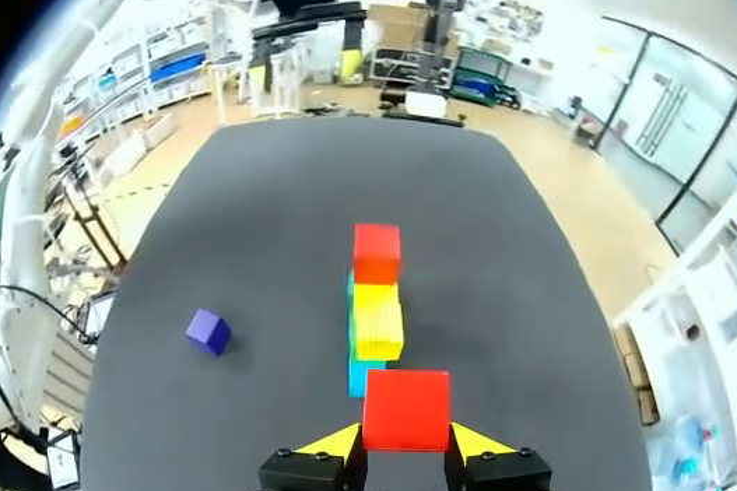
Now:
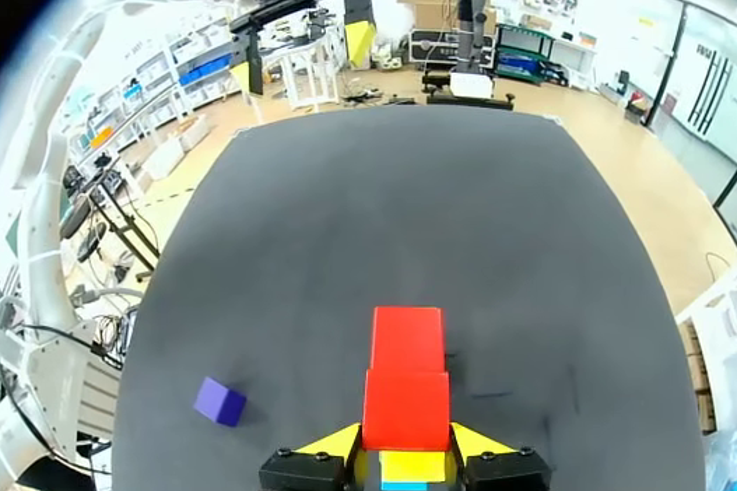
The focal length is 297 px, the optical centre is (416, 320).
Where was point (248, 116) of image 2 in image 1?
[212, 119]
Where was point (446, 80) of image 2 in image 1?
[402, 98]
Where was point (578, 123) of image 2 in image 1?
[526, 144]
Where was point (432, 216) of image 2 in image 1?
[384, 204]
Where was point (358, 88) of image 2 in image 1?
[318, 101]
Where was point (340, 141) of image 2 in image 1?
[310, 144]
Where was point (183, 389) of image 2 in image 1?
[165, 333]
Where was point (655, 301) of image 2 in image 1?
[572, 275]
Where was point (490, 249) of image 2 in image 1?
[429, 230]
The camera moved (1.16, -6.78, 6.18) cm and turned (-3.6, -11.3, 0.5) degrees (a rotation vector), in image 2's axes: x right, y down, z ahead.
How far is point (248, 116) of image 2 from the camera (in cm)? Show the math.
In image 1: (212, 119)
Lens distortion: too large to triangulate
Depth by eye: about 214.4 cm
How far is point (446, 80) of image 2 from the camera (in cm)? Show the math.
In image 1: (402, 98)
Lens distortion: too large to triangulate
Depth by eye: about 203.2 cm
